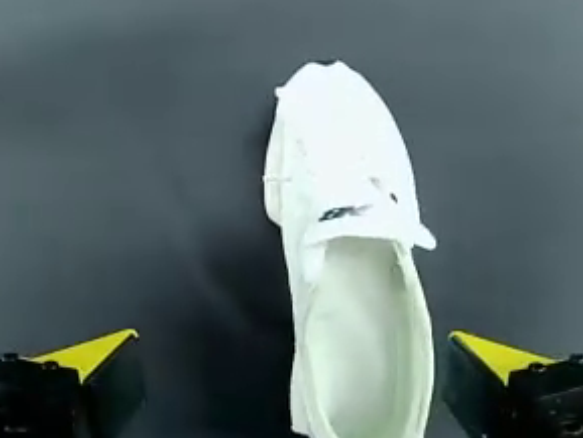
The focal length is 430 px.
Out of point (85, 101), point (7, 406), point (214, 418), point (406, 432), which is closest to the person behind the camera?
point (7, 406)

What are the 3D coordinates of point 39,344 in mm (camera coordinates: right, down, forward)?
(-214, 112, 309)

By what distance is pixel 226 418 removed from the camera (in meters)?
0.302

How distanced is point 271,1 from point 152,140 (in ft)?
0.571

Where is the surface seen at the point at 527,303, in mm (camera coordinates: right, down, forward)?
(199, 76, 318)

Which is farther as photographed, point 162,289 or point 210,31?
point 210,31

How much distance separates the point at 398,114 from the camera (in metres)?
0.347

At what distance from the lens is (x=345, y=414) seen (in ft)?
0.771

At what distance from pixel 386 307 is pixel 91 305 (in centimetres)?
23.0

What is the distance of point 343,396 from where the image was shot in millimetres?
237

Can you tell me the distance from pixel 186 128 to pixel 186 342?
0.173 m

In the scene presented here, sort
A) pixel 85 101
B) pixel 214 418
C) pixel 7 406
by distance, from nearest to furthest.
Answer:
pixel 7 406 → pixel 214 418 → pixel 85 101

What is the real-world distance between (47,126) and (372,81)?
0.985ft

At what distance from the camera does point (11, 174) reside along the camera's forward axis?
334 mm

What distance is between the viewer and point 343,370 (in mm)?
238

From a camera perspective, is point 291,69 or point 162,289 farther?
point 291,69

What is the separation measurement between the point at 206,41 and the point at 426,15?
214 millimetres

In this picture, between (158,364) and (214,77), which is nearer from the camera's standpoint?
(158,364)

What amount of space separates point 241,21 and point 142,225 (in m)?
0.205

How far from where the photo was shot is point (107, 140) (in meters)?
0.340

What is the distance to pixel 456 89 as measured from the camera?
0.352m

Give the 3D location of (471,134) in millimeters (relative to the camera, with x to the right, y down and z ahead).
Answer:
(157, -72, 344)

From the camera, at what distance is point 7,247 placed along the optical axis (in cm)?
32.3
